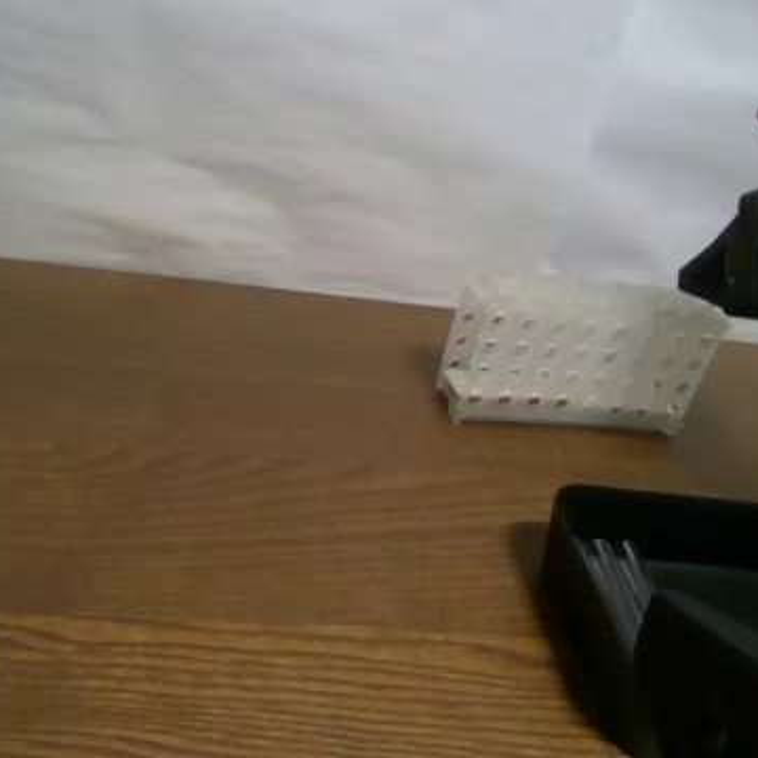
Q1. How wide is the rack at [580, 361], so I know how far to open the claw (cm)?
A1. 10.2 cm

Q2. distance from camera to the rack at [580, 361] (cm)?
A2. 46.8 cm

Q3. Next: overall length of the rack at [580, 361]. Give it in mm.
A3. 185 mm

